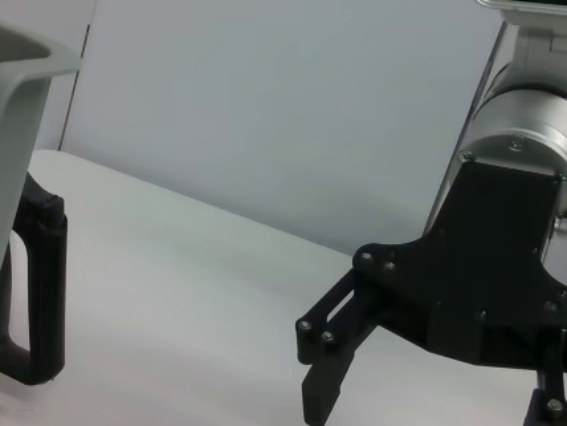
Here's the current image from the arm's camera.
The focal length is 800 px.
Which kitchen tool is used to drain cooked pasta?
A colander
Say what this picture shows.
It shows a black robot gripper over a white surface, with part of a grey container with a black handle on the left.
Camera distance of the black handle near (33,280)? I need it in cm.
It's about 37 cm away.
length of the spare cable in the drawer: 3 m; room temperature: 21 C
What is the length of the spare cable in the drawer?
3 m
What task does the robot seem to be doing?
Possibly reaching for a container's handle
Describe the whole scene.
A black robot gripper with jointed fingers comes in from the right over a white surface. On the left is part of a light grey container with a black handle. Plain pale panels stand behind them.
